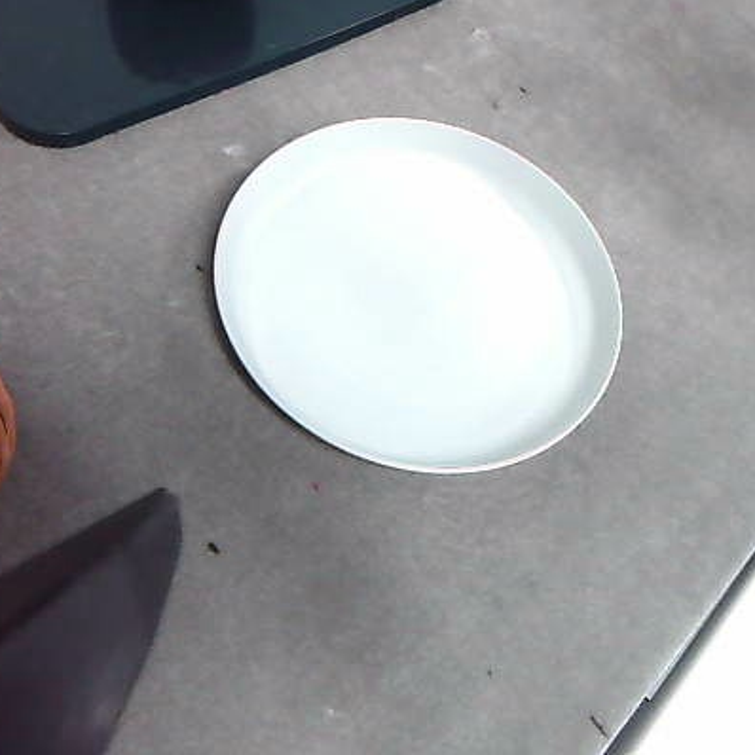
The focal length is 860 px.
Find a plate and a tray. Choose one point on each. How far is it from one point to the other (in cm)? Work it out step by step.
Plate: pixel (422, 304), depth ≈ 40.0 cm
Tray: pixel (80, 48), depth ≈ 41.4 cm
Offset in the image plane ≈ 20.4 cm
Depth offset = 41.4 − 40.0 = 1.4 cm
Total distance = √(offset in the image plane² + depth offset²) = √(20.4² + 1.4²) = 20.4 cm
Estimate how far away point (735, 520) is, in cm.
39.6
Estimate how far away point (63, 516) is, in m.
0.31
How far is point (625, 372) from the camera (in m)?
0.42
